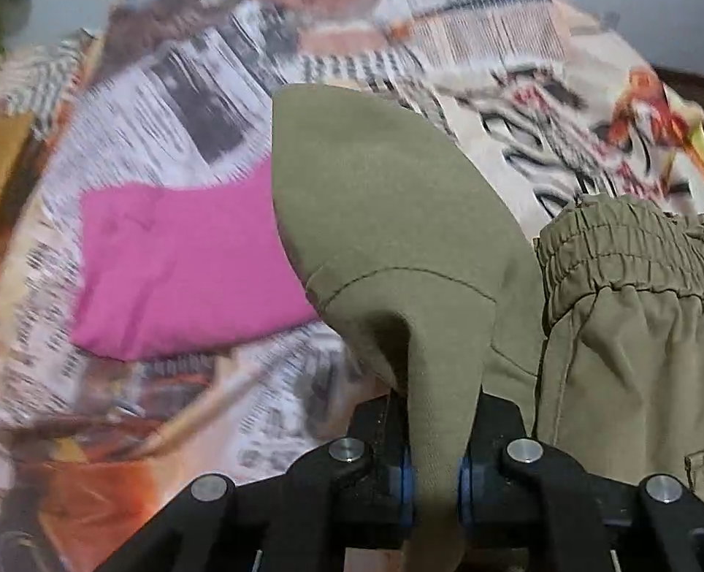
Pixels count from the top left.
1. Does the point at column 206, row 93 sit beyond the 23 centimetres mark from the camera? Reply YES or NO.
YES.
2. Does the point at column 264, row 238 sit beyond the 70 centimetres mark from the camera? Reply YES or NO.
NO.
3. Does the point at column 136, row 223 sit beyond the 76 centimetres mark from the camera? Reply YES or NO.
NO.
